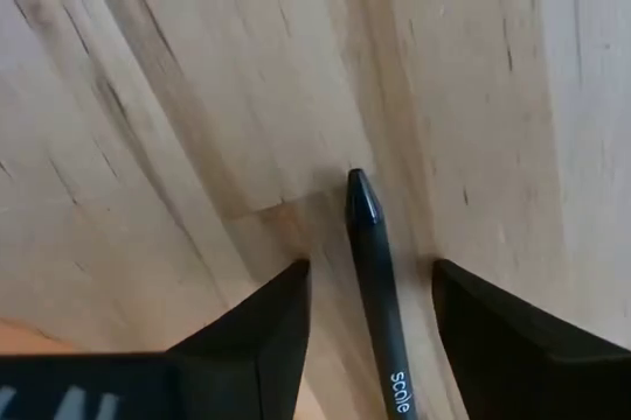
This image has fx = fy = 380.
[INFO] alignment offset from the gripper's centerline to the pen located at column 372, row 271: Left 2 mm; up 5 mm
